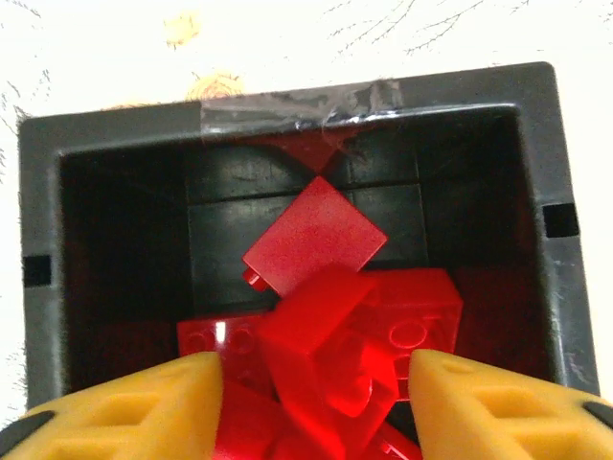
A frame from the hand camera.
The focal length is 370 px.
### Relative move from jaws to the black bin at <38, 193> (millimetres)? Count right and down and forward as positive.
(-61, -44, +6)

### The red legos at <316, 240> — how far ahead of the fingertips along the approach axis (millimetres)?
39

### Which one, up or down in the camera frame, makes the tool point straight at the red legos at <316, 240>?
up

